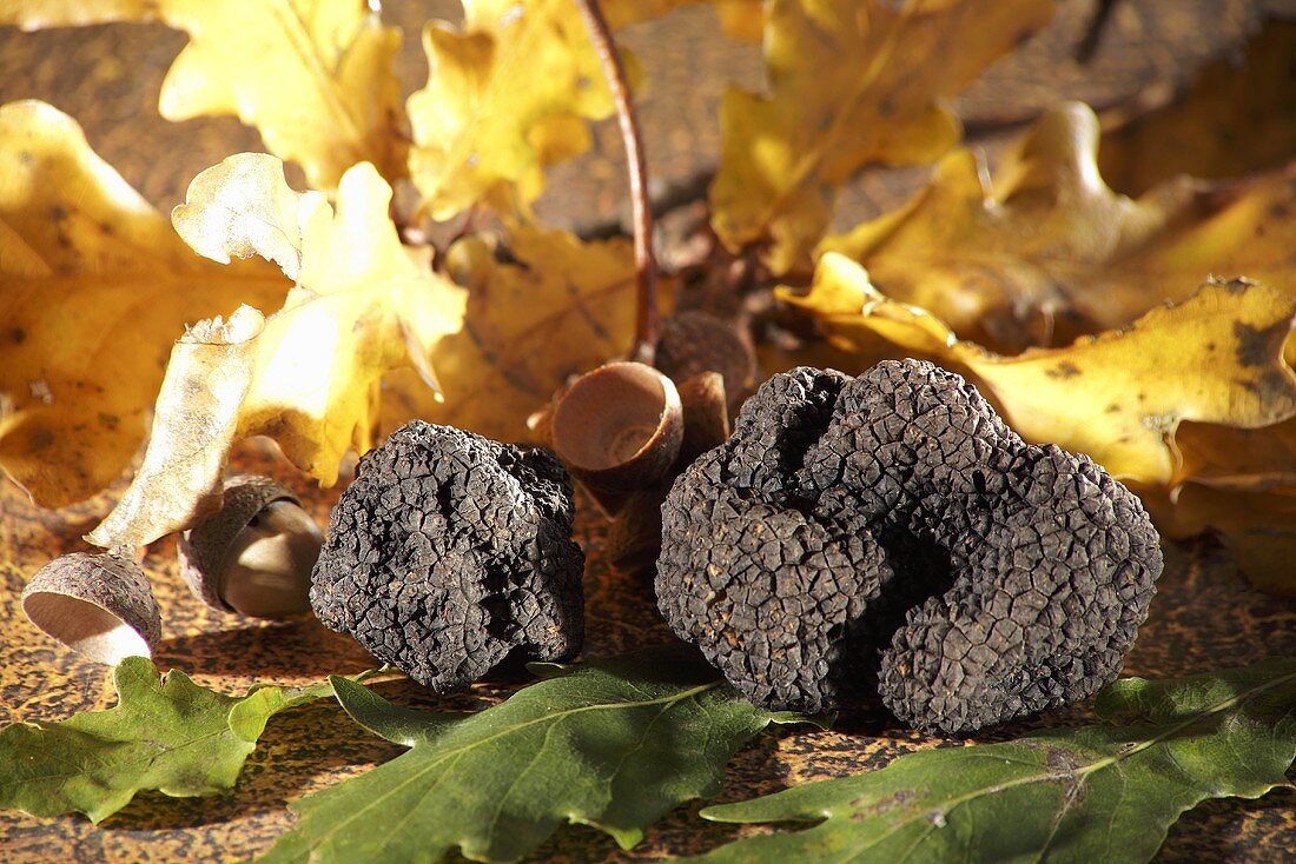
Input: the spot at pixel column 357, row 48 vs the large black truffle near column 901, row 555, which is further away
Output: Measured from the camera, the farther of the spot at pixel column 357, row 48 and the large black truffle near column 901, row 555 is the spot at pixel column 357, row 48.
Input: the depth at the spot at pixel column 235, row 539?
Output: Along the camera's viewing axis, the spot at pixel column 235, row 539 is 10.5 inches out.
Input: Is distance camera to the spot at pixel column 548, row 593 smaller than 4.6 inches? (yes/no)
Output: no
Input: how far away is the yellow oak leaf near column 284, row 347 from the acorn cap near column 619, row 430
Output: The distance of the acorn cap near column 619, row 430 from the yellow oak leaf near column 284, row 347 is about 1.9 inches.
